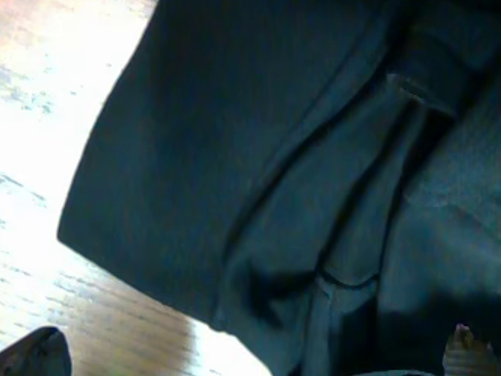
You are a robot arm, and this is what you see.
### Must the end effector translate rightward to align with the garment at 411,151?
yes

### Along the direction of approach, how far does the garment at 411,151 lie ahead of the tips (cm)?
around 6.6 cm

